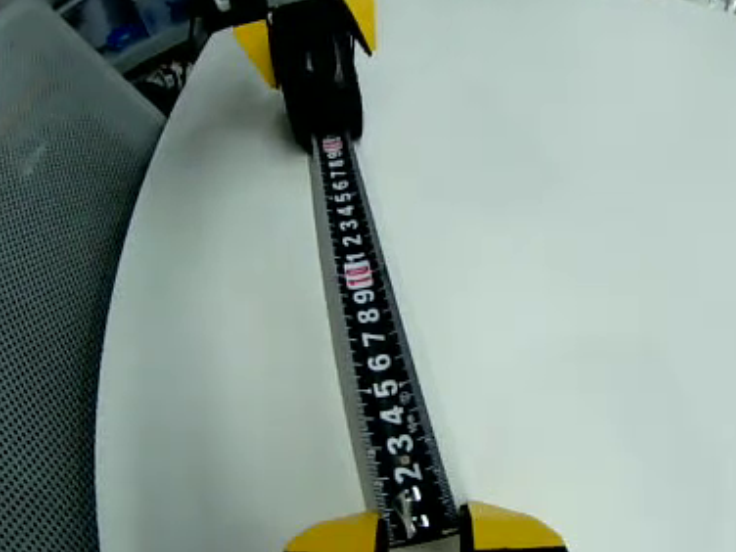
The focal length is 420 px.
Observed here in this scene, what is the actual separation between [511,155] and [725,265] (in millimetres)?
135

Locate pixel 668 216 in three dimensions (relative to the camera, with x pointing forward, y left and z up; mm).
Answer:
(179, -159, 37)

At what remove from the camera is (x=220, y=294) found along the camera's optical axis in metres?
0.193

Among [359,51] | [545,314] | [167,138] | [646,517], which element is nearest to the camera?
[646,517]

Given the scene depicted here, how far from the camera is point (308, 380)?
157 millimetres

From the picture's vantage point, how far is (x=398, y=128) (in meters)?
0.252

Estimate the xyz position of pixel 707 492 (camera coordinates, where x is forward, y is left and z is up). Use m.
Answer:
(0.098, -0.123, -0.078)

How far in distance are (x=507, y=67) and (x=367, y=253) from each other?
22.6 cm

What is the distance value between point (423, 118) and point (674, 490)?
0.809 feet

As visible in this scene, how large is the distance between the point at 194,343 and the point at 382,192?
0.394ft

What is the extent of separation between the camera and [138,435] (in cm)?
15.4

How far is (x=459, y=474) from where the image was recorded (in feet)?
0.413

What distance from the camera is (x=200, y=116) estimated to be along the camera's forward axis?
322 millimetres

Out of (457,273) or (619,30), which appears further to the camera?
(619,30)

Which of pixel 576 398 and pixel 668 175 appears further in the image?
pixel 668 175

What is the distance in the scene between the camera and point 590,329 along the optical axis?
0.149 m

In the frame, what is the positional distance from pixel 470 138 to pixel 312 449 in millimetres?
192

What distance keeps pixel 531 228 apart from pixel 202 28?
107.7cm

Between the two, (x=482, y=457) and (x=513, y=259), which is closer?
(x=482, y=457)

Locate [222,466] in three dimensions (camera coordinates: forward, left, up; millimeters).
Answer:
(141, 59, -71)

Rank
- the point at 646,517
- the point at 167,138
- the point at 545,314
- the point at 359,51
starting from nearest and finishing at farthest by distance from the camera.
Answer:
the point at 646,517
the point at 545,314
the point at 167,138
the point at 359,51

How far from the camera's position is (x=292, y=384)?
0.517 ft

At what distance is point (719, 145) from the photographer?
0.214 meters
